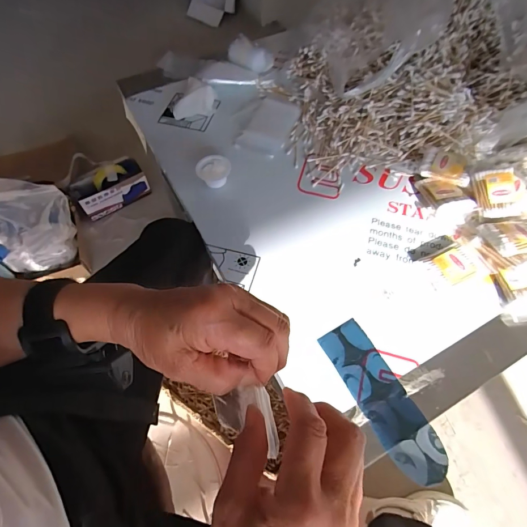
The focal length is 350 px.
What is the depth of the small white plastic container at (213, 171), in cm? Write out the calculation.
Opposite edges: (195, 169), (231, 169)
Real span ≈ 6.0 cm
Apparent span = 231 − 195 = 36 px
Distance = focal length × real span ÷ apparent span = 350 × 6.0 ÷ 36 = 58.3 cm
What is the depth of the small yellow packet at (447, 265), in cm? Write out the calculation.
Opposite edges: (428, 279), (470, 258)
Real span ≈ 6.6 cm
Apparent span = √((470 − 428)² + (279 − 258)²) = 47 px
Distance = focal length × real span ÷ apparent span = 350 × 6.6 ÷ 47 = 49.1 cm
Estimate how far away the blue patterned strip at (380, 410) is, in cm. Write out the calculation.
Opposite edges: (332, 329), (439, 483)
Real span ≈ 22.6 cm
Apparent span = √((439 − 332)² + (483 − 329)²) = 188 px
Distance = focal length × real span ÷ apparent span = 350 × 22.6 ÷ 188 = 42.1 cm
